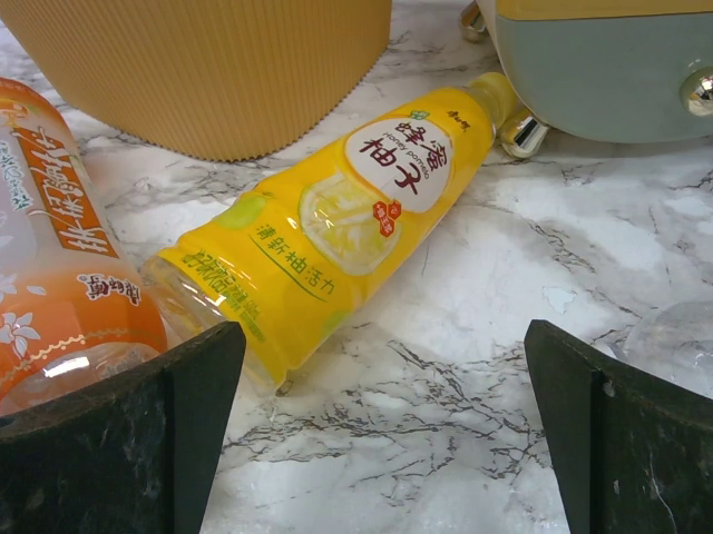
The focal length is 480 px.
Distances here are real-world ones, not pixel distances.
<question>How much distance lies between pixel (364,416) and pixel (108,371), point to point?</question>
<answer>9.7 cm</answer>
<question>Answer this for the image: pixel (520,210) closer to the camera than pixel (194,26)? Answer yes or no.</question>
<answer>No</answer>
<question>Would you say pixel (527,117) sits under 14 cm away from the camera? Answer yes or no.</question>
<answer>No</answer>
